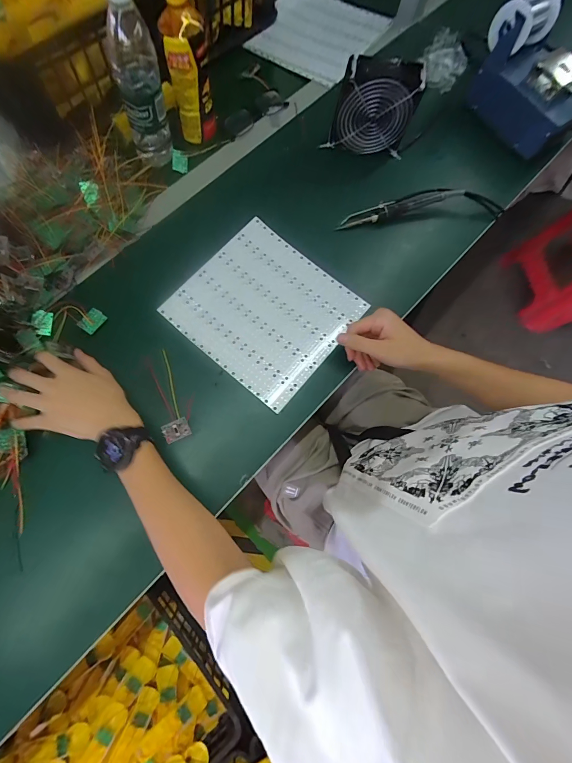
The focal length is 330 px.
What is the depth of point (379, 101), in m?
0.514
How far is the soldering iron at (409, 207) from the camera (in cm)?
55.0
